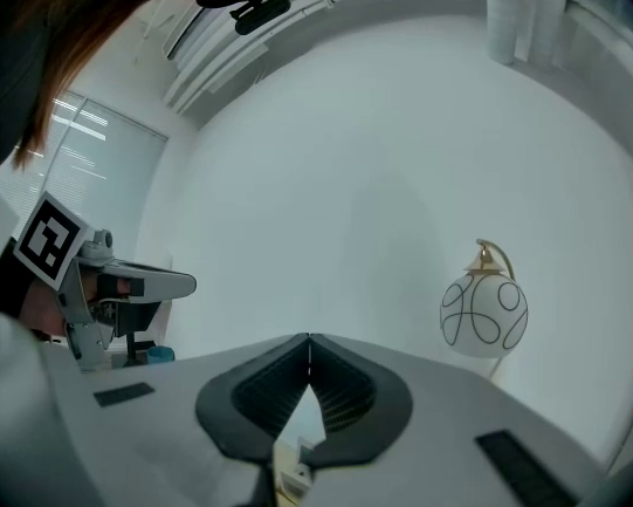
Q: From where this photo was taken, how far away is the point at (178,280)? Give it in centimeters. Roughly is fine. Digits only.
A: 18
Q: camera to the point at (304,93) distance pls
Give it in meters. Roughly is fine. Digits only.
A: 0.76
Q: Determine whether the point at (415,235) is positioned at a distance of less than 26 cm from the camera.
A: No.
